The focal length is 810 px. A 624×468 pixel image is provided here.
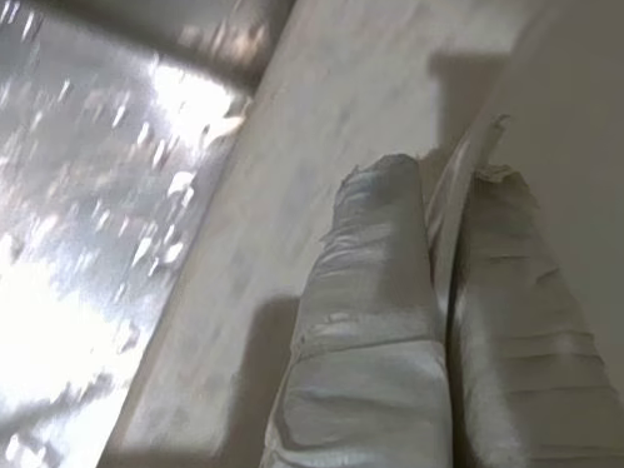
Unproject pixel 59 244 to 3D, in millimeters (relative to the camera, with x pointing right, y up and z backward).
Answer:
(-116, -5, -377)

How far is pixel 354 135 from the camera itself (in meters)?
0.17

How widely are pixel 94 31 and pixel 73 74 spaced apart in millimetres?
22

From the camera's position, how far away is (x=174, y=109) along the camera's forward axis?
0.38 metres

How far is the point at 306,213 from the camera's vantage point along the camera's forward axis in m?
0.17

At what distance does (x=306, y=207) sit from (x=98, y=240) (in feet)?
0.73

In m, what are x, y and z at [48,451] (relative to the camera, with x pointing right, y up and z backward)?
(-0.120, -0.099, -0.374)

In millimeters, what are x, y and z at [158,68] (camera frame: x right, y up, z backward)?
(-70, 76, -372)

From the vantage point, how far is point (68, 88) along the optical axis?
377mm

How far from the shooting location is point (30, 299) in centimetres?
37.6

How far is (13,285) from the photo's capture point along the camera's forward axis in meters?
0.38

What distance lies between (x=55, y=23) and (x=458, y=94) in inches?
10.04

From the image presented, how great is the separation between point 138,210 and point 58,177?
40 mm

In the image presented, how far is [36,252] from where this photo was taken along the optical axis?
0.38 metres

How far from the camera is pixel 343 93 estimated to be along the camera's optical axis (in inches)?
6.83

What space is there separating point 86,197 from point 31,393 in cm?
9.3

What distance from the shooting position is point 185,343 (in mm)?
175
